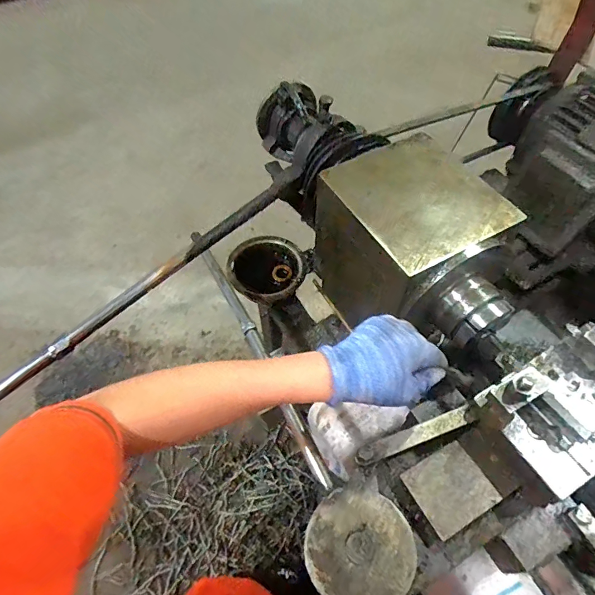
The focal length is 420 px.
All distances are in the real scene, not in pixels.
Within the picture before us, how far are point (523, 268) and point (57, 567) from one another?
0.696 meters

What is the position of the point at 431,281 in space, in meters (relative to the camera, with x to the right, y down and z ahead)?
(0.133, -0.016, 0.413)

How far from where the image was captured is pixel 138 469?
126.5cm

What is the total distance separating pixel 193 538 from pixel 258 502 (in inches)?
8.02

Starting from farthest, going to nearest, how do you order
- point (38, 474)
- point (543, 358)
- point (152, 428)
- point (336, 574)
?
point (543, 358) > point (336, 574) > point (152, 428) > point (38, 474)

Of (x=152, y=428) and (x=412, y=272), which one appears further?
(x=412, y=272)

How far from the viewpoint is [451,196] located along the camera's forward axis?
0.451 meters

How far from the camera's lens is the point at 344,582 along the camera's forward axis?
0.367 meters

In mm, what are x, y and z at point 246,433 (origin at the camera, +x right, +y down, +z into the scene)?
(-160, 432, 1316)

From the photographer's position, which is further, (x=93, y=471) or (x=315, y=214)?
(x=315, y=214)

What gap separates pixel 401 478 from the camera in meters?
0.428

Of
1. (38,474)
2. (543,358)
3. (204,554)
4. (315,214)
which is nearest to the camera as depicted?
(38,474)

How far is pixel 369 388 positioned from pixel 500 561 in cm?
26.3

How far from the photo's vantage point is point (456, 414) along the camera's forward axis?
44.0 cm

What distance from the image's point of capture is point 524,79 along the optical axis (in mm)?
693

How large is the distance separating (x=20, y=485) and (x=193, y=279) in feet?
4.661

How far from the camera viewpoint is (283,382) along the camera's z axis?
0.376m

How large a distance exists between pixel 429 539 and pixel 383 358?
0.670 feet

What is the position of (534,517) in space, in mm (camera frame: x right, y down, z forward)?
(239, 221, 418)

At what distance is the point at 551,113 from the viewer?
0.615 meters

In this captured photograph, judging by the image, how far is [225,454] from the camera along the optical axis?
4.183 feet

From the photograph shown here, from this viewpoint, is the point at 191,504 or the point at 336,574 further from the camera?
the point at 191,504

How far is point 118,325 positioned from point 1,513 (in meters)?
1.388
